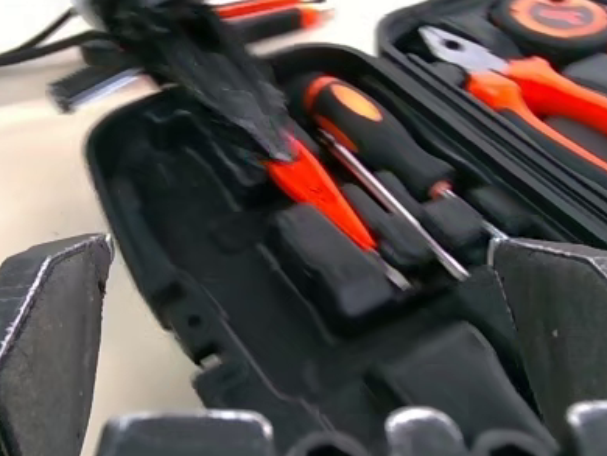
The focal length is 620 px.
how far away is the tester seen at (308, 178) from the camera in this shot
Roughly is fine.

Around 24 centimetres.

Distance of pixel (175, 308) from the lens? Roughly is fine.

Around 20 centimetres.

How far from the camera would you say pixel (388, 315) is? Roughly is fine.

Around 21 centimetres.

